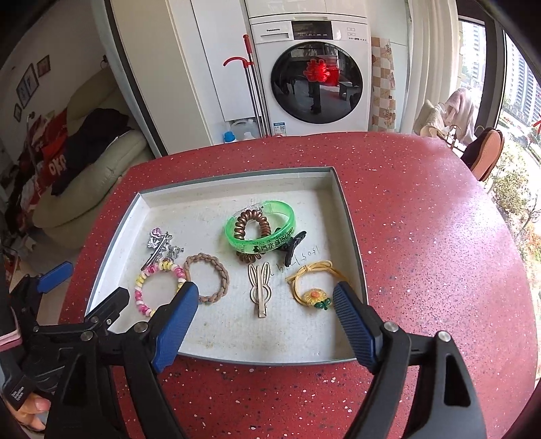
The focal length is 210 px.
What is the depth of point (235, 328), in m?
0.174
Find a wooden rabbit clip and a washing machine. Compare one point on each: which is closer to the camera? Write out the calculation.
Wooden rabbit clip: at (260, 293), depth ≈ 18.6 cm
Washing machine: at (314, 60), depth ≈ 76.5 cm
Depths: 18.6 < 76.5
Answer: wooden rabbit clip
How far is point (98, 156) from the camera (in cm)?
77.0
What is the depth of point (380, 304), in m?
0.166
